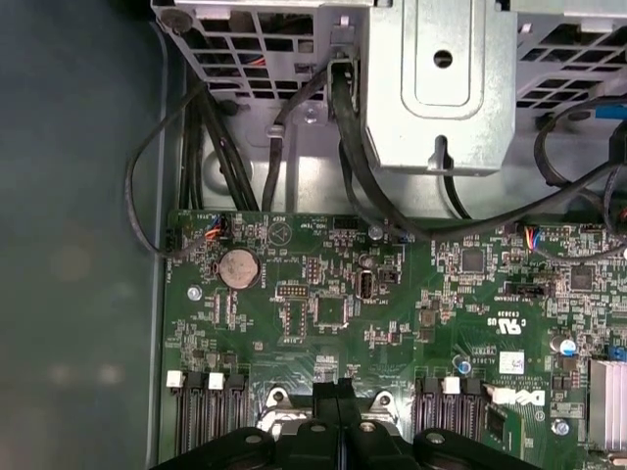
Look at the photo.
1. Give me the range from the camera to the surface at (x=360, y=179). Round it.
14 centimeters
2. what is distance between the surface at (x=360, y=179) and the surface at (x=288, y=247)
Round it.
7 centimeters
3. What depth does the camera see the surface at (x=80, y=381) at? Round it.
14 centimeters
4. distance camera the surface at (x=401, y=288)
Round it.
20 centimeters
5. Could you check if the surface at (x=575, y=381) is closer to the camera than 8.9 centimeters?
nope
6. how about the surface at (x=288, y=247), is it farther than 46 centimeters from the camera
nope
